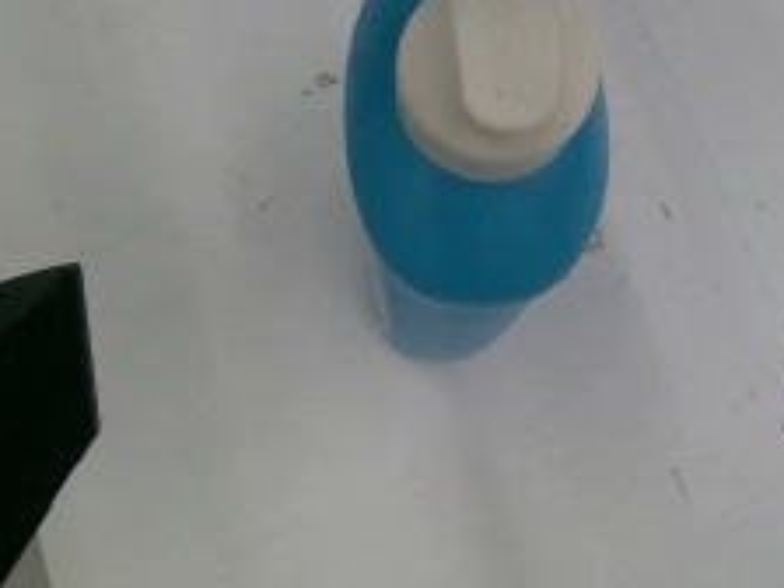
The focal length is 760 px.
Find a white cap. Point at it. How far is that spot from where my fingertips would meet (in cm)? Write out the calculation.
Where the fingertips would meet: at (429, 295), depth: about 11.2 cm
White cap: at (498, 54), depth: about 11.2 cm
Forward = object depth - fingertip depth = 11.2 - 11.2 = 0.0 cm
Right of the fingertips: about 1.0 cm
Down from the fingertips: about -3.6 cm
Distance = sqrt(forward^2 + right^2 + down^2) = sqrt(0.0^2 + 1.0^2 + (-3.6)^2) = 3.7 cm
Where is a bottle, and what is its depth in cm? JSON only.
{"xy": [477, 110], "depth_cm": 11.1}
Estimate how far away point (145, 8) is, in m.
0.331
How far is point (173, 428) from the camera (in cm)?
29.5
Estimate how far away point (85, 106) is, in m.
0.322
